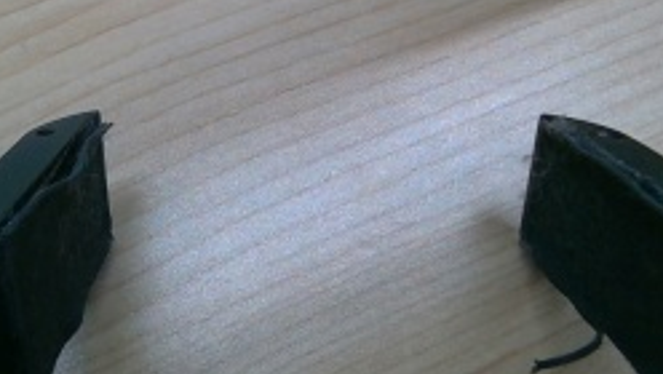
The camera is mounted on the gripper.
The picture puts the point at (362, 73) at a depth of 12.0 centimeters.
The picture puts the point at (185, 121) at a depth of 11.2 centimeters.
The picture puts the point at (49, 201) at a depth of 6.7 centimeters.
